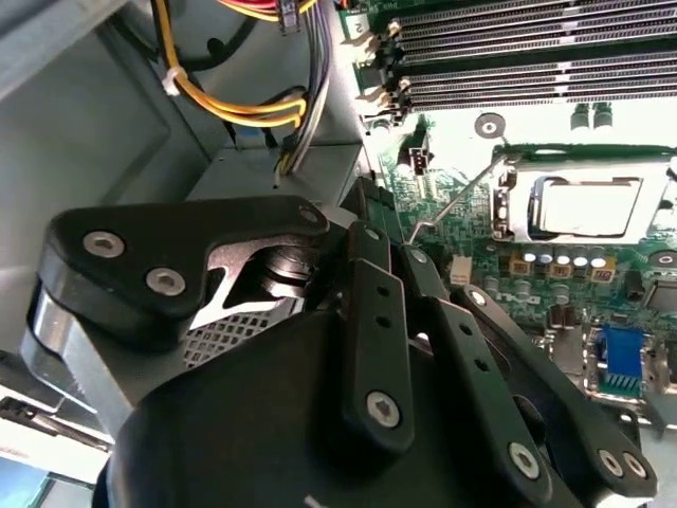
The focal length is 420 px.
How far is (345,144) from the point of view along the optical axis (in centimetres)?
20.5

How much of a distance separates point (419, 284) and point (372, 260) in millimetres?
15

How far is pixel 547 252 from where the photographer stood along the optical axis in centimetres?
19.9

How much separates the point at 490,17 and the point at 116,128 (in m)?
0.16

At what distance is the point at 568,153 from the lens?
16.1 cm

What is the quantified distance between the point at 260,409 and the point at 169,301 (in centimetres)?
2.5

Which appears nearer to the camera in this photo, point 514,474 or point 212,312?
point 514,474

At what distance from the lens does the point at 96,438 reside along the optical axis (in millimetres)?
169

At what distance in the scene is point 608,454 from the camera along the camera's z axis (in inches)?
3.37

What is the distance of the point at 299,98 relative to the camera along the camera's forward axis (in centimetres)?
14.9

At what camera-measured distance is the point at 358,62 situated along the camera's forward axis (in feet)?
0.45

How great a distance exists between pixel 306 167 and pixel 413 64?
72mm

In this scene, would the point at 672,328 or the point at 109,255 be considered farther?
the point at 672,328

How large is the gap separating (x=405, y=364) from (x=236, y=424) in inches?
1.29

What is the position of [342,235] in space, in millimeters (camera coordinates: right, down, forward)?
(1, -5, 130)

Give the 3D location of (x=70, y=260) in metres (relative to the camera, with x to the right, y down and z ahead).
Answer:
(-0.045, 0.002, 0.069)

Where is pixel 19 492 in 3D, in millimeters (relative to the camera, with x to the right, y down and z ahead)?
(-825, 625, 1077)

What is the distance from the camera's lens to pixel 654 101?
137 millimetres

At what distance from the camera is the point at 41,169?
0.516ft

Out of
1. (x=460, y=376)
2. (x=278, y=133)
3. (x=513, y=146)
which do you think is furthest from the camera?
(x=278, y=133)

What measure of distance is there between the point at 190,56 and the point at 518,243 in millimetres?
181

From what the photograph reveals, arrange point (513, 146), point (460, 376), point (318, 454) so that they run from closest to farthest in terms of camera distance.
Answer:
1. point (318, 454)
2. point (460, 376)
3. point (513, 146)
